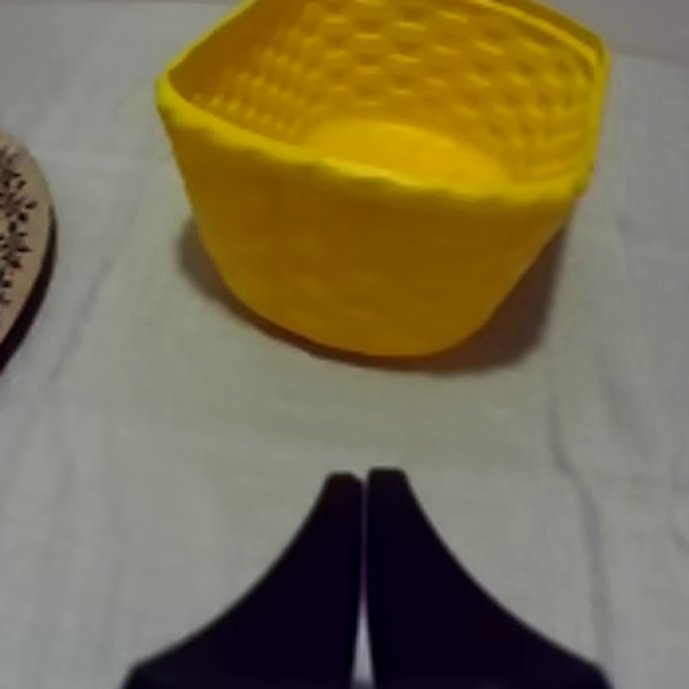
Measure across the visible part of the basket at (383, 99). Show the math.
Real size ≈ 15.9 cm
Edges: (163, 116), (577, 198)
Size in the image = √((577 − 163)² + (198 − 116)²) = 422 px
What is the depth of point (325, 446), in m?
0.307
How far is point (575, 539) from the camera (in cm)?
28.8
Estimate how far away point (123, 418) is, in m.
0.302
